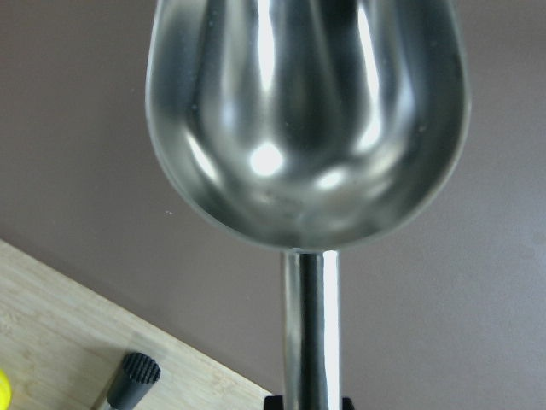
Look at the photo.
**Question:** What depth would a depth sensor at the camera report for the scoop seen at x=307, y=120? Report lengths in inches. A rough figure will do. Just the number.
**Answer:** 5

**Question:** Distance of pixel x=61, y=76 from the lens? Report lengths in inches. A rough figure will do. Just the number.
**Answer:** 12

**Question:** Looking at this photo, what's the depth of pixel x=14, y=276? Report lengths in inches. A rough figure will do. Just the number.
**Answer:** 12

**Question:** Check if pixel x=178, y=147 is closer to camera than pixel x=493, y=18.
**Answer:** yes

